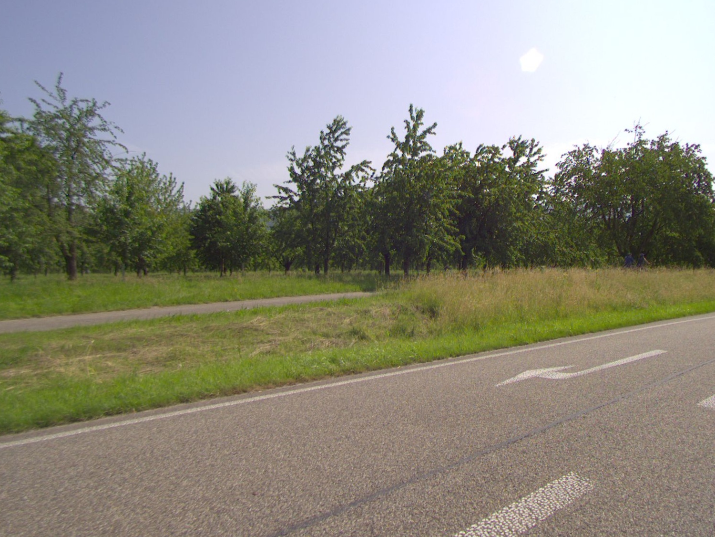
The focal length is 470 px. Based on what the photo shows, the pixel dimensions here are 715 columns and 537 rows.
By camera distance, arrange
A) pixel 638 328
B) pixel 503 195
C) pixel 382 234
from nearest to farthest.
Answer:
pixel 638 328 → pixel 382 234 → pixel 503 195

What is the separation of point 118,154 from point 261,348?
22174 mm

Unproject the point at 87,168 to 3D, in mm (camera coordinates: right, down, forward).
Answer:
(-14457, -5163, 26253)

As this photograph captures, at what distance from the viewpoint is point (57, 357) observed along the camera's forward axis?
7.97 meters

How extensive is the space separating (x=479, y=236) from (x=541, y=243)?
541 inches

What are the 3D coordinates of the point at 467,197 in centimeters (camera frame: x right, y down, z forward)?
(631, -390, 2675)

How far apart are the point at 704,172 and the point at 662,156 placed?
4739 millimetres

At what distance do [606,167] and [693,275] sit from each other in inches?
476

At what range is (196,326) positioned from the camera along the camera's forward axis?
33.4 ft

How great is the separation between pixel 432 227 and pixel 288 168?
925 cm

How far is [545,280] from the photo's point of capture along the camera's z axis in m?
17.1

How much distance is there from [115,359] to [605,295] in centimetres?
1605

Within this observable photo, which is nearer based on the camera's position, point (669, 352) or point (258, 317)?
point (669, 352)

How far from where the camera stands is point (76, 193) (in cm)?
2452

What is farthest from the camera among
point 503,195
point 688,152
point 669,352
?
point 688,152

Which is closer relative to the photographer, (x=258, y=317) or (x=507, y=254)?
(x=258, y=317)

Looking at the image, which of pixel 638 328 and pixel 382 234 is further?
pixel 382 234

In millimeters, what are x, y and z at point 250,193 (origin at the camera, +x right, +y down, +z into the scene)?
(-5397, -3695, 24422)

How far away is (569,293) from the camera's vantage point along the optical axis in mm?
17022

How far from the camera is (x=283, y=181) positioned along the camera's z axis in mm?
29088

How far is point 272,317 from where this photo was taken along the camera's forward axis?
11.2 metres

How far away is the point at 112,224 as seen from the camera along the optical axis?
19.8 m

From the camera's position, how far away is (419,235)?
22.4 metres
